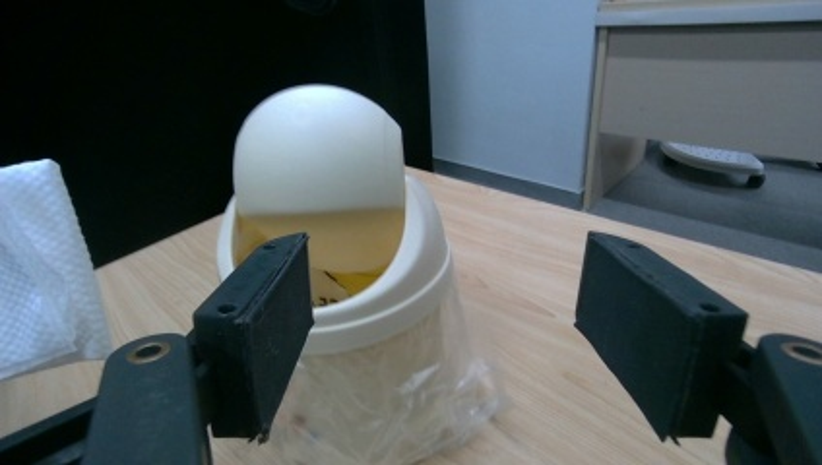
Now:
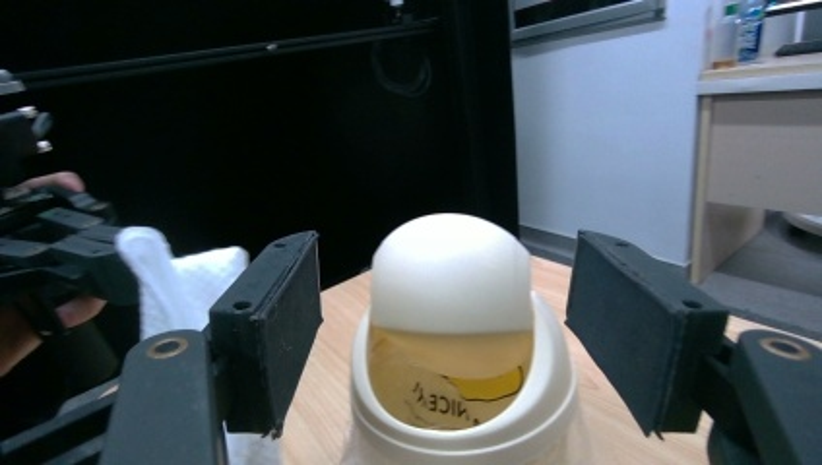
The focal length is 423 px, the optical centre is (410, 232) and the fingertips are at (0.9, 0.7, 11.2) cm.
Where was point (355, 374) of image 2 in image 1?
[220, 265]
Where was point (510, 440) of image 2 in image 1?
[379, 313]
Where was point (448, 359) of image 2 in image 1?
[324, 247]
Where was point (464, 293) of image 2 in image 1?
[330, 168]
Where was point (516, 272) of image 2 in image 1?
[385, 145]
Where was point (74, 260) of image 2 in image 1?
out of view
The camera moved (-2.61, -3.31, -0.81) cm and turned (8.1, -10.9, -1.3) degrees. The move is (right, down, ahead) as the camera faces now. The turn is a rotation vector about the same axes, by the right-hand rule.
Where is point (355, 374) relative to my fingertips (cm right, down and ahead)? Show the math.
Match in image 1: (220, 265)
Lens distortion: small
Without the rotation = (220, 265) rotated by (-8.1, 10.9, 1.3) degrees = (306, 319)
Disparity in y = 319 − 374 = -55 px
Pixels from centre = 319 − 232 = 87 px
Depth = (focal length × move down − pixels from centre × move ahead) / disparity = (423 × (-3.31) − 87 × (-0.81)) / (-55) = (-1400.13 − (-70.47)) / (-55) = -1329.66 / (-55) = 24.2 cm
Right of the camera = (x − centre x) × depth / focal length = (355 − 410) × 24.2 / 423 = -3.1 cm
Down from the camera = (y − centre y) × depth / focal length = (374 − 232) × 24.2 / 423 = 8.1 cm
Offset = (right, down, depth) − fingertips = (-3.1, 8.1, 24.2) − (0.9, 0.7, 11.2) = (-4.0, 7.4, 13.0) cm
Would closing now pinch that exact spot? no
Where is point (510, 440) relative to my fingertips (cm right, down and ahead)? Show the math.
Match in image 1: (379, 313)
Lens distortion: small
Without the rotation = (379, 313) rotated by (-8.1, 10.9, 1.3) degrees = (458, 378)
Disparity in y = 378 − 440 = -62 px
Pixels from centre = 378 − 232 = 146 px
Depth = (focal length × move down − pixels from centre × move ahead) / disparity = (423 × (-3.31) − 146 × (-0.81)) / (-62) = (-1400.13 − (-118.26)) / (-62) = -1281.87 / (-62) = 20.7 cm
Right of the camera ≈ 4.9 cm
Down from the camera ≈ 10.3 cm
Offset = (right, down, depth) − fingertips = (4.9, 10.3, 20.7) − (0.9, 0.7, 11.2) = (4.0, 9.6, 9.5) cm
Would closing now pinch that exact spot? no
